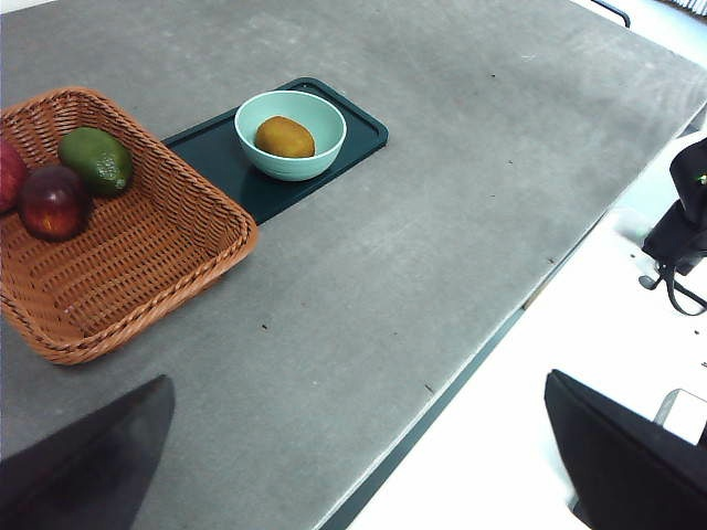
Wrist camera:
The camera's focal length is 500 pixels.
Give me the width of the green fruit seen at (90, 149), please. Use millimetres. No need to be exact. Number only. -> 49
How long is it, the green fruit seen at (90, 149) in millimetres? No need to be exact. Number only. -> 72
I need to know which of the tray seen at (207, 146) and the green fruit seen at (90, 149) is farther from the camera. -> tray
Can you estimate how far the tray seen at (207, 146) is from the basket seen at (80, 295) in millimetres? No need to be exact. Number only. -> 234
